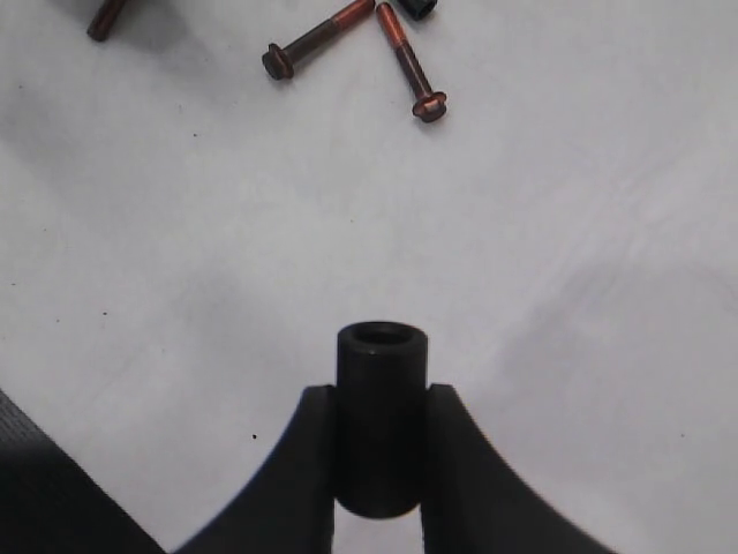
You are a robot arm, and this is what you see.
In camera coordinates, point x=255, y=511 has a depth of seven centimetres.
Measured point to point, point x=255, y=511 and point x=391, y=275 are twenty-four centimetres apart.
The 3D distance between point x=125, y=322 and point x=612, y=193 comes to twenty-eight centimetres.
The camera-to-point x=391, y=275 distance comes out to thirty-one centimetres.
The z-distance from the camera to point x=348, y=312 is thirty-one centimetres.
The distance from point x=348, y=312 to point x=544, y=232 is twelve centimetres.
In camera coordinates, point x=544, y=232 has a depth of thirty-two centimetres.
